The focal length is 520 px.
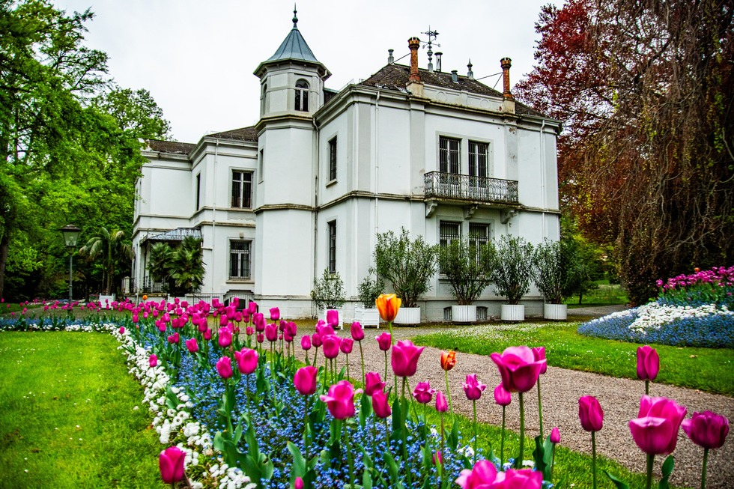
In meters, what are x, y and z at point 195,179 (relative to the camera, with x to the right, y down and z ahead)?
(-8.98, -3.42, 27.19)

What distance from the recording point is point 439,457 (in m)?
2.28

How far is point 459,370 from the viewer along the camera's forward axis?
7.64 meters

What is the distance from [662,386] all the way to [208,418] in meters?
5.59

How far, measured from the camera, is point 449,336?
38.1ft

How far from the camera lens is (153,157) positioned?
90.8 feet

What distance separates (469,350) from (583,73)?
15523mm

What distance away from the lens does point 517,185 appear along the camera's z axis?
66.5ft

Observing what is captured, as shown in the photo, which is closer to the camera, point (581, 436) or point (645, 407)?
point (645, 407)

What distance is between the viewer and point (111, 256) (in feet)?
111

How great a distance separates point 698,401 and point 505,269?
13.2 meters

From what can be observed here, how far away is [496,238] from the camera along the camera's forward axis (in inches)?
775

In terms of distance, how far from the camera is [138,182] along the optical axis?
29.9m

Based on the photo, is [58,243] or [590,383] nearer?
[590,383]

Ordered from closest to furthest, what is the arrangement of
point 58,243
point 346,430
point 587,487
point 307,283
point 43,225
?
point 346,430
point 587,487
point 307,283
point 43,225
point 58,243

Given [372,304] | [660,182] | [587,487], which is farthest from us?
[372,304]

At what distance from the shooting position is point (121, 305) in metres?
11.4

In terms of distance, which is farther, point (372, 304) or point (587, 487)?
point (372, 304)

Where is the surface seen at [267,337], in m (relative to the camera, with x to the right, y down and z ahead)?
(-0.82, 0.77, 4.29)

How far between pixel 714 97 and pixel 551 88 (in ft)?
44.7

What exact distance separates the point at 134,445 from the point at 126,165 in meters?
16.8

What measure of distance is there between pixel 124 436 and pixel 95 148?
1414 cm

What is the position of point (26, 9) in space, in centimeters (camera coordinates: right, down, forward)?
(-893, -617, 1359)
